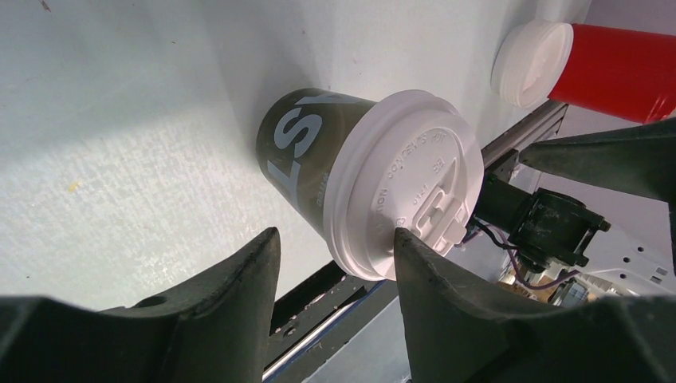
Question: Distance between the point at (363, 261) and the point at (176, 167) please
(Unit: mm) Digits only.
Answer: 110

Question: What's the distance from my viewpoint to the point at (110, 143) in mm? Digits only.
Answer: 152

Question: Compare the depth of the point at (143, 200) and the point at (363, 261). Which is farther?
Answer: point at (143, 200)

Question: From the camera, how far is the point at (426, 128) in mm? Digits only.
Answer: 133

